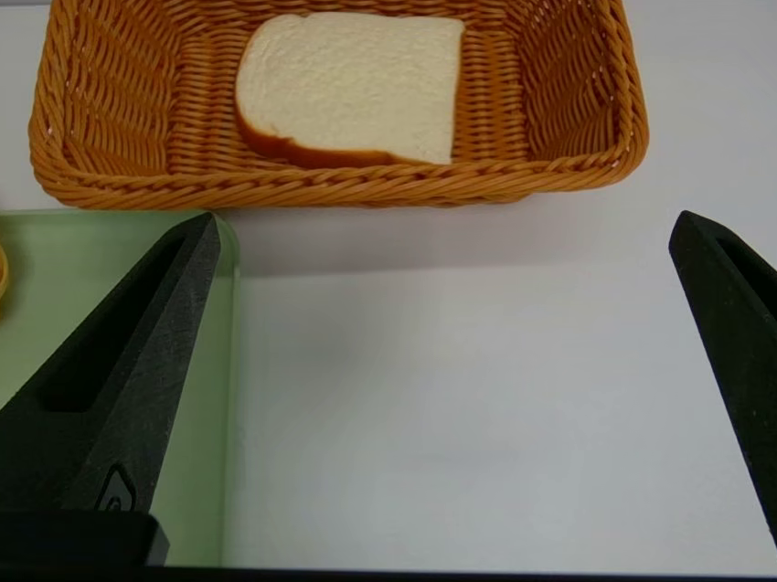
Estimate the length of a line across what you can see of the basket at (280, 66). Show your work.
Actual span ~ 29.4 cm
Edges: (40, 66), (635, 66)
Apparent span = 635 - 40 = 595 px
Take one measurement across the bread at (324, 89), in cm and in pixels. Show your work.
Actual span ~ 12.9 cm
Edges: (236, 85), (454, 96)
Apparent span = sqrt((454 - 236)**2 + (96 - 85)**2) = 218 px
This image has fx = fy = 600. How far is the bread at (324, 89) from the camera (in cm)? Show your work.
Depth = focal length * actual span / apparent span = 600 * 12.9 / 218 = 35.5 cm
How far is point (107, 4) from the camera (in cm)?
32.8
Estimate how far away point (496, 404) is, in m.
0.323
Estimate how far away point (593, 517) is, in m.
0.303
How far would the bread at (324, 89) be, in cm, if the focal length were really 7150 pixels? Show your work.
Depth = focal length * actual span / apparent span = 7150 * 12.9 / 218 = 423.1 cm
